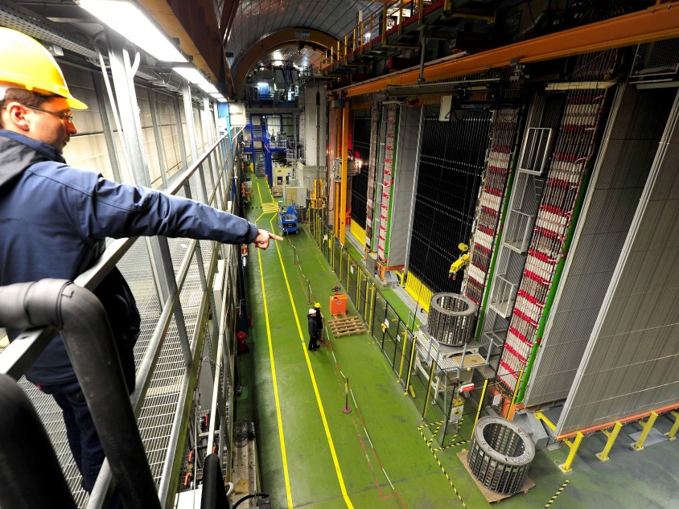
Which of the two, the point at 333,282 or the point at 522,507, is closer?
the point at 522,507

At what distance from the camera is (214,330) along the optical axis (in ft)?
19.0

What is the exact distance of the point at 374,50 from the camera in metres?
10.1

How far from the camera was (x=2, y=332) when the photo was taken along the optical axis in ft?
8.83

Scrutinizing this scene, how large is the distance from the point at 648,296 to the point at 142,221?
7989mm

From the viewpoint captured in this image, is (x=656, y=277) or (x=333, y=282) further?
(x=333, y=282)

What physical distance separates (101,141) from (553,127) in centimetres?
758

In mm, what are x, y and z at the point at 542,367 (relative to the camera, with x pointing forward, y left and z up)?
(7245, -3971, -2213)

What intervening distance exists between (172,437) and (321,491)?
17.5 ft

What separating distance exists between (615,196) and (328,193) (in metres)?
15.5

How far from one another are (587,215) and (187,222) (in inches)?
253

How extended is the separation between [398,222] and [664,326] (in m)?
7.93

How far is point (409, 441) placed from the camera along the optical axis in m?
7.88

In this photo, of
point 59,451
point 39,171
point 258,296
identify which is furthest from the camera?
point 258,296

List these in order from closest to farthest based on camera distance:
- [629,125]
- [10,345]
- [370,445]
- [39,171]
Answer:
[10,345]
[39,171]
[629,125]
[370,445]

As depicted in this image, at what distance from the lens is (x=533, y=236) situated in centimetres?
704

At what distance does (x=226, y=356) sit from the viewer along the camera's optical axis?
277 inches

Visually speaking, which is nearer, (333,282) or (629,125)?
(629,125)

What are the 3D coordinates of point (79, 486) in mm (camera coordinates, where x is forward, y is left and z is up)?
(2436, 1827, -1628)

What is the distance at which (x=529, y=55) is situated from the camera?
590 centimetres

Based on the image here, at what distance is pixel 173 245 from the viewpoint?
637 centimetres

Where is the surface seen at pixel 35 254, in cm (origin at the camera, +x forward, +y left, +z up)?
(154, 136, 0)

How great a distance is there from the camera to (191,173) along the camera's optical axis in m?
3.56
